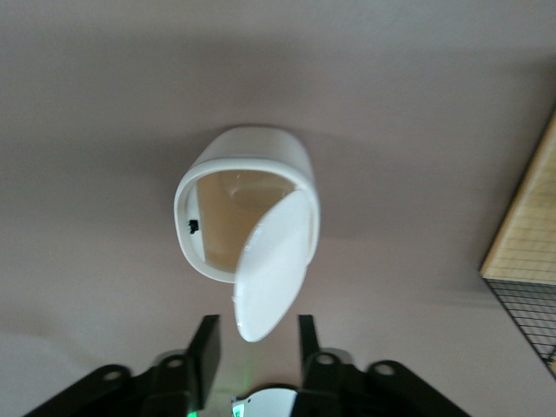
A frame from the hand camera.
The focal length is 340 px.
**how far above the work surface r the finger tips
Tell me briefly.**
The tips are 0.285 metres up.

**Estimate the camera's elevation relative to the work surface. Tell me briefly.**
It's 0.394 metres up.

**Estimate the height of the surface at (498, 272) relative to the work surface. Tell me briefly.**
It's 0.019 metres up.

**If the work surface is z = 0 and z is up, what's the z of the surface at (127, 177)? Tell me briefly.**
It's 0.000 metres up.

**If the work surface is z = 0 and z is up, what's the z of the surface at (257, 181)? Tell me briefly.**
Its height is 0.018 metres.

